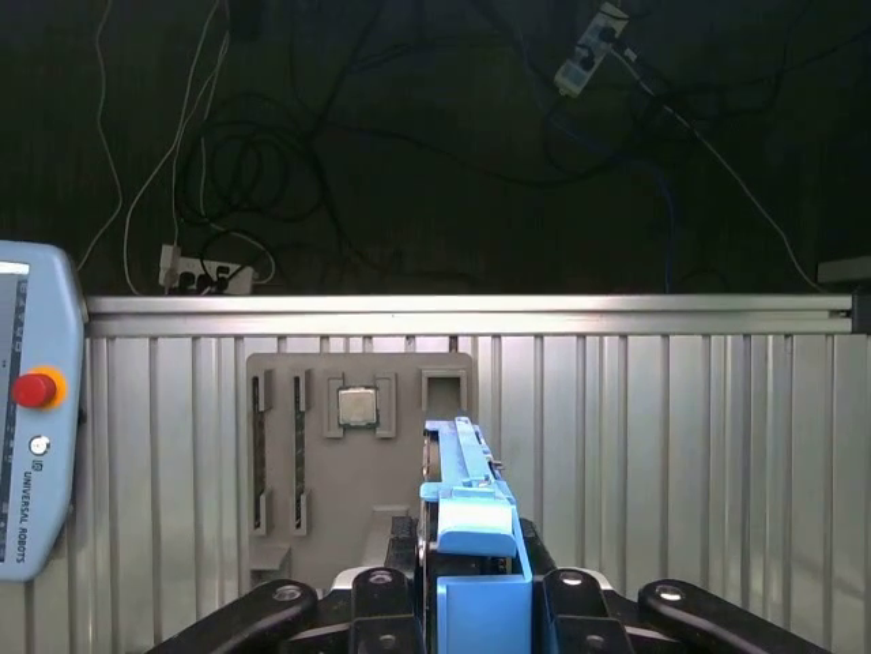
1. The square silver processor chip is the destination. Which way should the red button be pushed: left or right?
right
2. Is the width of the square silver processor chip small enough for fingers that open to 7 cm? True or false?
true
